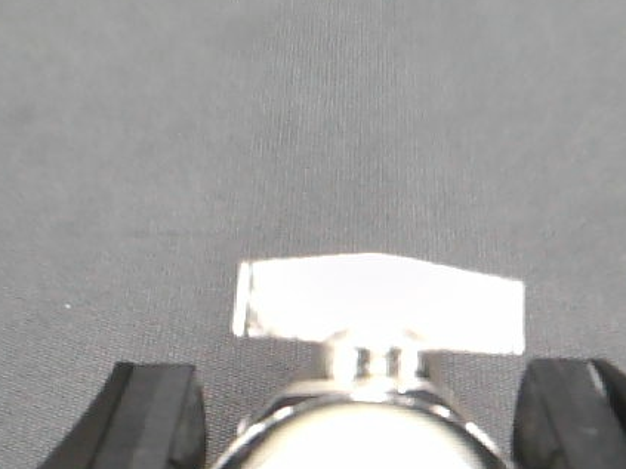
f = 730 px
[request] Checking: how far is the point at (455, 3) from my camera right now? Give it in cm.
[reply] approx. 44.8 centimeters
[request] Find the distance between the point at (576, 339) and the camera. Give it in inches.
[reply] approx. 13.0 inches
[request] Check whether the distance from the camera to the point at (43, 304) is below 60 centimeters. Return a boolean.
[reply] true
